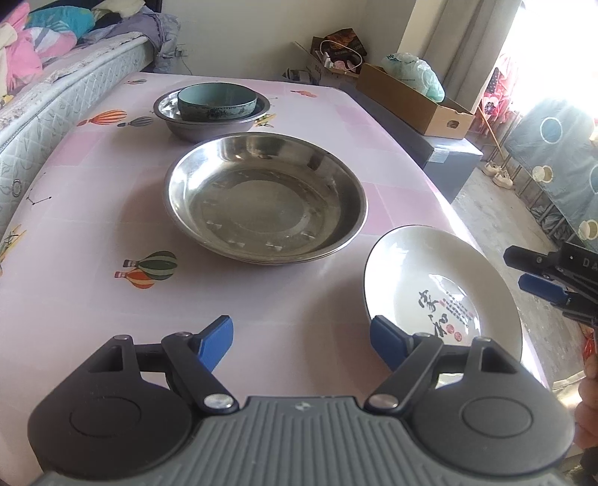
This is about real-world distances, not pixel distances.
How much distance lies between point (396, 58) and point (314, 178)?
3.067ft

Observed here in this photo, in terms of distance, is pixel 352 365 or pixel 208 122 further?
pixel 208 122

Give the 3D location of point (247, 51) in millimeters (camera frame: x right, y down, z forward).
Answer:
(-353, -1349, 1458)

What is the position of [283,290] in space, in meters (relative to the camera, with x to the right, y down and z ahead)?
(-0.014, 0.029, 0.230)

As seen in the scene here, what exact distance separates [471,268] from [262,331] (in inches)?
9.03

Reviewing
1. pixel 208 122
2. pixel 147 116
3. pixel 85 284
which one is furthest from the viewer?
pixel 147 116

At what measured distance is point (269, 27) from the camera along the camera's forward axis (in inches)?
53.14

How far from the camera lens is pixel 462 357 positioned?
79mm

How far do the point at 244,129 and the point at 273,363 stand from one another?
29.8 centimetres

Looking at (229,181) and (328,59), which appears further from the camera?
(328,59)

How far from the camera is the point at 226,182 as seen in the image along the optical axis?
292 millimetres

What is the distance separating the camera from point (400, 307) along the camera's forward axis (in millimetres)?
240

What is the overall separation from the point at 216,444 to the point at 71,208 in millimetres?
311

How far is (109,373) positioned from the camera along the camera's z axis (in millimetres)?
61

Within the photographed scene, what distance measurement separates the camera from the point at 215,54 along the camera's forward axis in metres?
1.430

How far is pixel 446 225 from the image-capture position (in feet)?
1.119

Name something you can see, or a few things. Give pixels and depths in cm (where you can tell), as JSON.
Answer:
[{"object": "pink tablecloth", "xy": [93, 209], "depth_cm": 23.4}, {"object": "teal bowl", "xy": [217, 101]}, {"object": "wide steel plate", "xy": [265, 198], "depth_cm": 29.0}, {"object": "steel bowl", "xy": [209, 126], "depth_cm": 29.5}]

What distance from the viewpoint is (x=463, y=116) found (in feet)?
2.532
